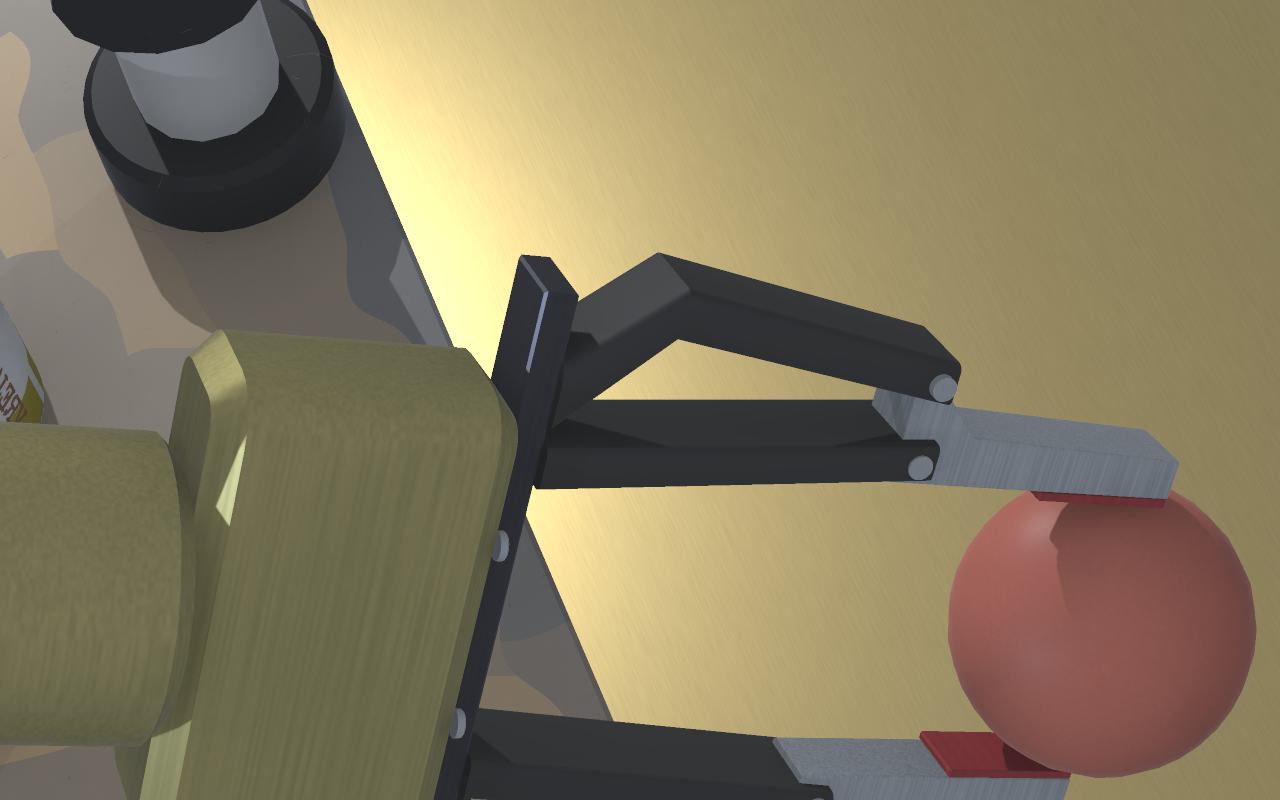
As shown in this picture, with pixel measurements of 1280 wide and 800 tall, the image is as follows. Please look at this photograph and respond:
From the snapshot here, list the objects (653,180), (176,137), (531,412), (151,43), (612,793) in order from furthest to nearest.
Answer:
1. (653,180)
2. (176,137)
3. (151,43)
4. (612,793)
5. (531,412)

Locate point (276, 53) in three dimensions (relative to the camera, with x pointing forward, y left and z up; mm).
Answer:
(1005, 133, 127)

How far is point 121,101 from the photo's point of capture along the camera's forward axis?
1.005 metres

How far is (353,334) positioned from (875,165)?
968 millimetres

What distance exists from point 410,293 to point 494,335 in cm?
86.9

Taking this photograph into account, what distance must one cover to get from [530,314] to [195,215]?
585mm

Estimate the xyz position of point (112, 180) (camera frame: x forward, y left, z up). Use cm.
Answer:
(101.8, 19.5, 8.1)

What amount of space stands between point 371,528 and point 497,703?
494mm

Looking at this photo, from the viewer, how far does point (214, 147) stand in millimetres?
992

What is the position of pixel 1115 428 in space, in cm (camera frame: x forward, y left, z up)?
(50.0, -8.6, -0.5)

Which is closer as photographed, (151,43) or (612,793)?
(612,793)

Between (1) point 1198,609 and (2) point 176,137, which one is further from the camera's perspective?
(2) point 176,137

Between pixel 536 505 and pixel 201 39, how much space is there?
35.49 inches

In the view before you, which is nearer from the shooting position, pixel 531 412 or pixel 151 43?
pixel 531 412

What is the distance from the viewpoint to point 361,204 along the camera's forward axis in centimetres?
101.8

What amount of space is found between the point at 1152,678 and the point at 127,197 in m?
0.612

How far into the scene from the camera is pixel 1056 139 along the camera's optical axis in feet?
6.272

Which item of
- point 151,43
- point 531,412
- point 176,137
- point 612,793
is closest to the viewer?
point 531,412

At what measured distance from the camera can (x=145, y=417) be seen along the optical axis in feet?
3.219

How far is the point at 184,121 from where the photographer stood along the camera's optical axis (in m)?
0.984

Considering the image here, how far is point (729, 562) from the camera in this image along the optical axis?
1.774 meters

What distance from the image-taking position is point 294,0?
3.496ft

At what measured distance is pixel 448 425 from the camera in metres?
0.430
